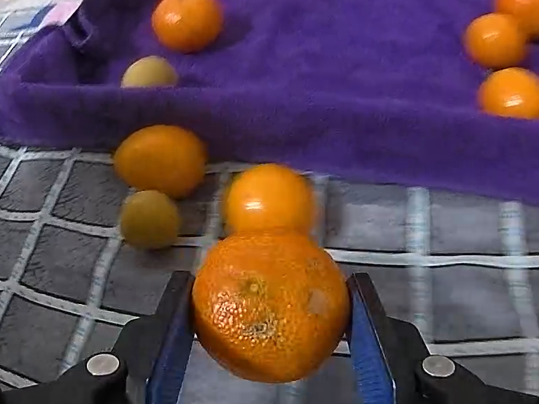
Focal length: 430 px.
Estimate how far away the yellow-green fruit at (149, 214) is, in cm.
17.1
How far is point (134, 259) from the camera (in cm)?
17.3
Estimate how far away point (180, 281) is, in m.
0.109
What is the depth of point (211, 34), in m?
0.237
